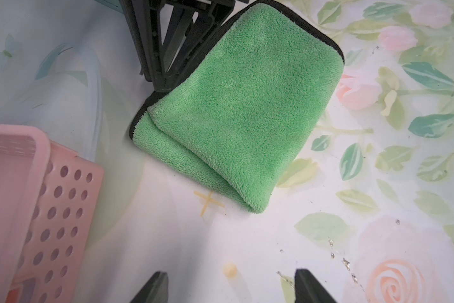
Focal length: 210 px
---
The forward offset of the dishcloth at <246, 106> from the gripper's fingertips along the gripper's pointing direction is 13.7 cm.
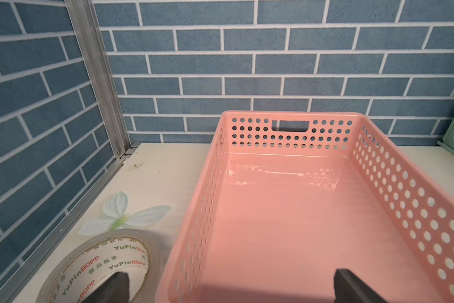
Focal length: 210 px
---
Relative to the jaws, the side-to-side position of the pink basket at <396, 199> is 20.5 cm right.
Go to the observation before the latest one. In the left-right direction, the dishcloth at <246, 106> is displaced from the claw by 1.2 cm right.
